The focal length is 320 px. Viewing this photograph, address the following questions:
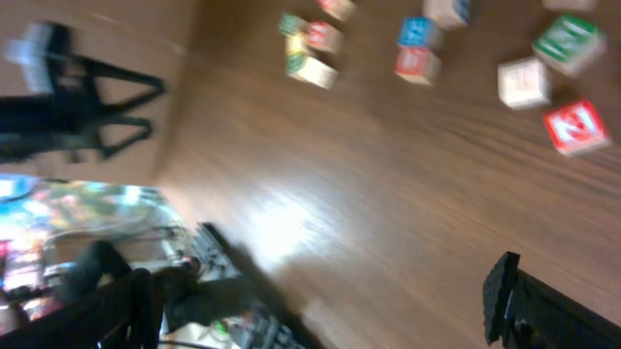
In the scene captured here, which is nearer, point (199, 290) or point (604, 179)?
point (604, 179)

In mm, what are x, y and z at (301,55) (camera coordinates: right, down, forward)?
(-10, -177, 472)

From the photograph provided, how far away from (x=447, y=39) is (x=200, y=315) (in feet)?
1.553

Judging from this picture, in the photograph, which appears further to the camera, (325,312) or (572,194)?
(325,312)

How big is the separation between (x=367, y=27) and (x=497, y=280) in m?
0.410

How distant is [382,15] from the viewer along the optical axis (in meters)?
0.412

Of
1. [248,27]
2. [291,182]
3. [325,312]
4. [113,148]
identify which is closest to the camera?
[113,148]

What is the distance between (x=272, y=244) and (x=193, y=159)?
0.345m

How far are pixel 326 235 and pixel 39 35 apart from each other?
1.290ft

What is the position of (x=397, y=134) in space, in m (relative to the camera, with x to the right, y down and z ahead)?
(0.108, -0.048, 0.380)

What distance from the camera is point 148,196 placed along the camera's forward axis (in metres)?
2.441

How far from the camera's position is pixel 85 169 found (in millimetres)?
833

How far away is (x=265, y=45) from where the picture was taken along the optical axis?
1.930 ft

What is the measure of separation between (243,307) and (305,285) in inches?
4.56

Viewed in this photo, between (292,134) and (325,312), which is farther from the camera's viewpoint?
(292,134)

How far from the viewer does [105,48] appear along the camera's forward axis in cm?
76.1

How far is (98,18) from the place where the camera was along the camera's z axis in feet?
2.411

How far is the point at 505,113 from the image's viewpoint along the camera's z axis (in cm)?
30.2

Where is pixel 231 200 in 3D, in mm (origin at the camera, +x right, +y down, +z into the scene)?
(-149, 52, 617)

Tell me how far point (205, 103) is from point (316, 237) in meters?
0.456

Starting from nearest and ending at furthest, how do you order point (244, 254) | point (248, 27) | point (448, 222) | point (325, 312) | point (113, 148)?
point (448, 222), point (113, 148), point (325, 312), point (244, 254), point (248, 27)

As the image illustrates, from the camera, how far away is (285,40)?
1.796 feet

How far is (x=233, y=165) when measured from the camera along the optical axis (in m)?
0.623
